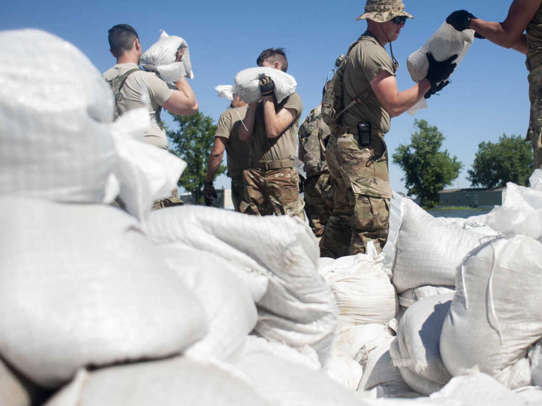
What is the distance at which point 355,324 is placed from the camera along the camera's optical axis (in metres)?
1.84

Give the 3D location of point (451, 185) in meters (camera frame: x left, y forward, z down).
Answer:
(-14.60, 39.95, -1.39)

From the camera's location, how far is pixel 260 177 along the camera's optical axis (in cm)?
399

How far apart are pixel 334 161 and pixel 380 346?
1566mm

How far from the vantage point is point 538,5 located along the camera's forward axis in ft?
7.67

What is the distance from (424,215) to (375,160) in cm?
99

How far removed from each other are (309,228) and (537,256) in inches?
23.0

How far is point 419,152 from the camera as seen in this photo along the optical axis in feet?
128

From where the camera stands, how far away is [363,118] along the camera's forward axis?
2912 mm

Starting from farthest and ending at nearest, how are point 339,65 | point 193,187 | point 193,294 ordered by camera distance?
point 193,187 → point 339,65 → point 193,294

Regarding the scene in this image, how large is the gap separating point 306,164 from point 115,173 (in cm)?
396

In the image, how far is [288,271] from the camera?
1.18 metres

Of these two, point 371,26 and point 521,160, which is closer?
point 371,26

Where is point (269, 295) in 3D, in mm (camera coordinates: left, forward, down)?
(2, 1215, 219)

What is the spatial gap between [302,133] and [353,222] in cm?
241

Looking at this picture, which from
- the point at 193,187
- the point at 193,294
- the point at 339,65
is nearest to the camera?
the point at 193,294

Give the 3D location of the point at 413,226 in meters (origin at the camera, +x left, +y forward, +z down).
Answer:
(-0.55, 1.91, 0.09)

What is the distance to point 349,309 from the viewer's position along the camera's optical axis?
1.83 meters

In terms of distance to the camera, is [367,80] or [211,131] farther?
[211,131]

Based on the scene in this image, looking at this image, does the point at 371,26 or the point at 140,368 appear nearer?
the point at 140,368

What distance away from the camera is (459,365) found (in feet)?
4.28

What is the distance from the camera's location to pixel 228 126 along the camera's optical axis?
428 centimetres

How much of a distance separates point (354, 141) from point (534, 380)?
1.86 m
